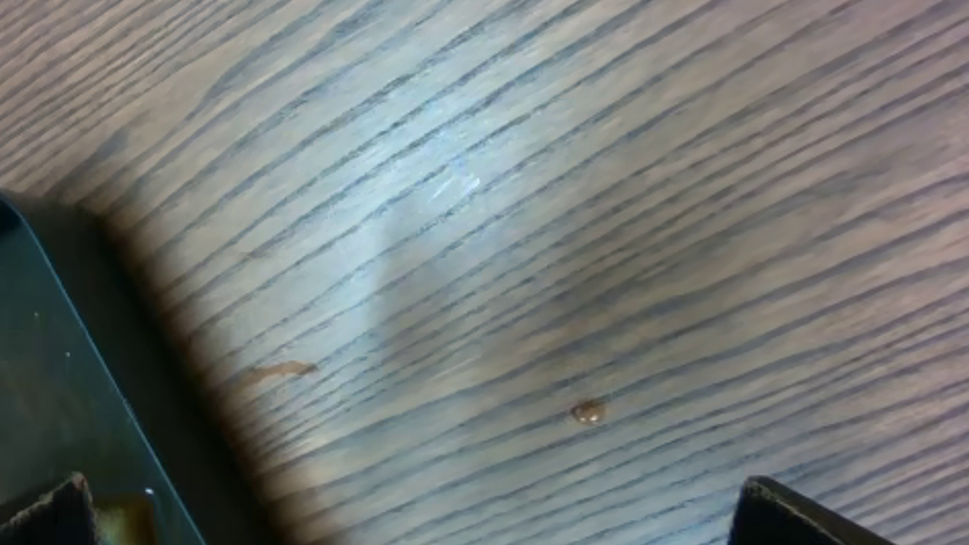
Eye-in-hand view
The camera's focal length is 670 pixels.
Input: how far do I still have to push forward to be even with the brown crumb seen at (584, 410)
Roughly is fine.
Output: Approx. 4 inches
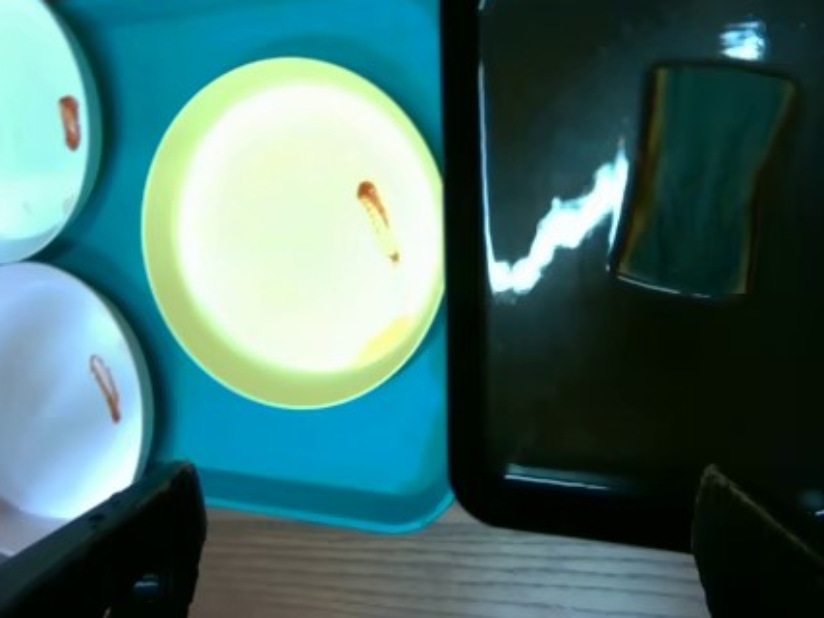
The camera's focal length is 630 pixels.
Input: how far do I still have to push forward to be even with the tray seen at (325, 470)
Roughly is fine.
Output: Approx. 8 inches
